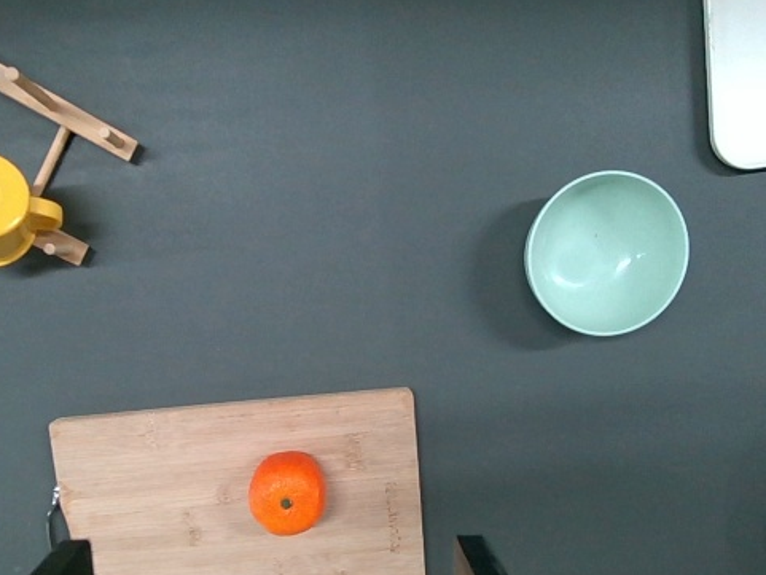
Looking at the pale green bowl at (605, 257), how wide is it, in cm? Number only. 13.1
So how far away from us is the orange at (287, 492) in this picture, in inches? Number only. 20.3
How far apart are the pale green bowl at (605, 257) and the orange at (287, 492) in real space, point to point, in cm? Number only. 35.0
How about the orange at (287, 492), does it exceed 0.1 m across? No
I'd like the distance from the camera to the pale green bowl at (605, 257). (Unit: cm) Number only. 55.0
